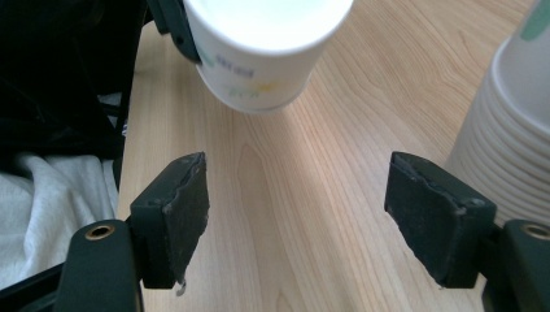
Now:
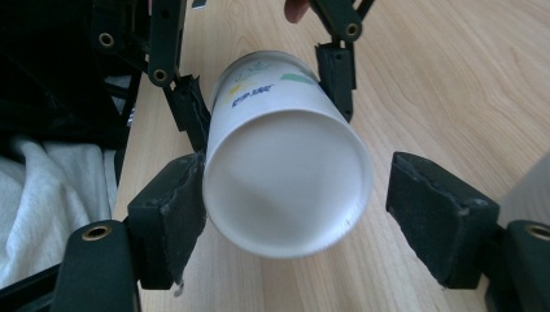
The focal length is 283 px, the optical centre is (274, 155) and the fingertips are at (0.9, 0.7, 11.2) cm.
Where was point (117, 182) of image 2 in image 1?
[117, 187]
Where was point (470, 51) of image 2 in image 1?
[425, 37]
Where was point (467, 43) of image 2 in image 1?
[422, 30]
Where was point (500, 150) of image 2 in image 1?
[452, 118]
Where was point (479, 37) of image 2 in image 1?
[432, 24]
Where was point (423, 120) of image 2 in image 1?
[387, 100]
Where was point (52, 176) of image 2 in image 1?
[59, 182]
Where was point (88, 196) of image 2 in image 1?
[92, 202]
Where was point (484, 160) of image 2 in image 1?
[439, 128]
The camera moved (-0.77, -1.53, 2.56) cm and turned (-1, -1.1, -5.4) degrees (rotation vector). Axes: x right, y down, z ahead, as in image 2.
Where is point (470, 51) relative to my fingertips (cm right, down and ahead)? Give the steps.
Match in image 1: (425, 37)
Lens distortion: small
Corrected for the turn = (425, 37) rotated by (1, 1.1, 5.4) degrees = (444, 45)
Shift in x = 444 - 470 = -26 px
Pixels from centre = 444 - 274 = 170 px
Depth = (focal length * move right - pixels from centre * move ahead) / shift = (283 * (-0.77) - 170 * 2.56) / (-26) = (-217.91 - 435.2) / (-26) = -653.11 / (-26) = 25.1 cm
Right of the camera ≈ 17.6 cm
Down from the camera ≈ -9.3 cm
Offset = (right, down, depth) - fingertips = (17.6, -9.3, 25.1) - (0.9, 0.7, 11.2) = (16.7, -10.0, 13.9) cm
Between the fingers? no
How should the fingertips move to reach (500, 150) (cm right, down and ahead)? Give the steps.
Match in image 1: (452, 118)
Lens distortion: small
Corrected for the turn = (452, 118) rotated by (1, 1.1, 5.4) degrees = (463, 130)
Shift in x = 463 - 500 = -37 px
Pixels from centre = 463 - 274 = 189 px
Depth = (focal length * move right - pixels from centre * move ahead) / shift = (283 * (-0.77) - 189 * 2.56) / (-37) = (-217.91 - 483.84) / (-37) = -701.75 / (-37) = 19.0 cm
Right of the camera = (x - centre x) * depth / focal length = (500 - 274) * 19.0 / 283 = 15.2 cm
Down from the camera = (y - centre y) * depth / focal length = (150 - 155) * 19.0 / 283 = -0.3 cm
Offset = (right, down, depth) - fingertips = (15.2, -0.3, 19.0) - (0.9, 0.7, 11.2) = (14.3, -1.0, 7.8) cm
Between the fingers? no
